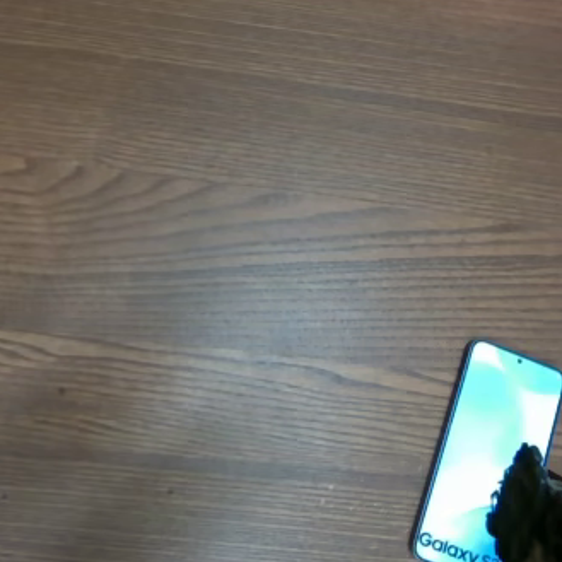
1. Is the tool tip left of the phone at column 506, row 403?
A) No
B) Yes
B
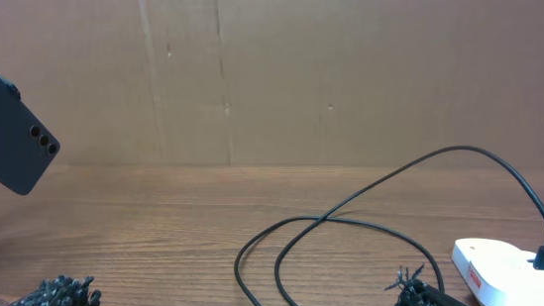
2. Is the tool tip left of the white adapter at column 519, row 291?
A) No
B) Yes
B
